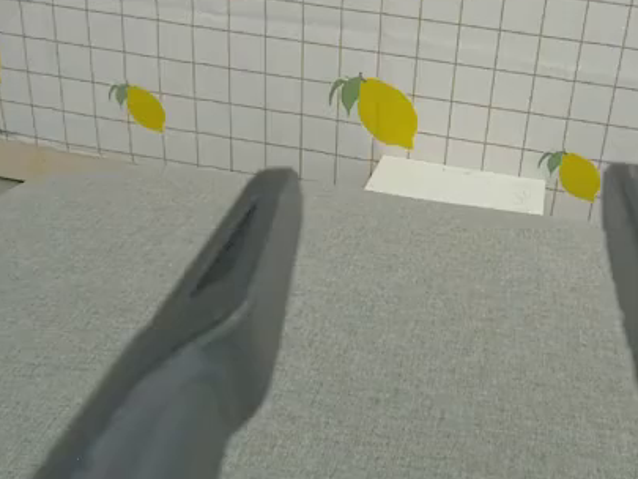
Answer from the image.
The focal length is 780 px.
From the viewpoint of this photo, the point at x=421, y=374 is 34.2 cm away.
Seen from the camera, the point at x=558, y=459 lies at a depth of 29.8 cm.
Measured from the camera, the farther of the point at x=375, y=416 and the point at x=501, y=301 is the point at x=501, y=301.
The point at x=382, y=158 lies at roughly 104.5 cm from the camera.
In the real scene, the point at x=563, y=371 and the point at x=382, y=158 are separated by 72.5 cm, point to point.
The point at x=216, y=122 sits 109.1 cm from the camera.
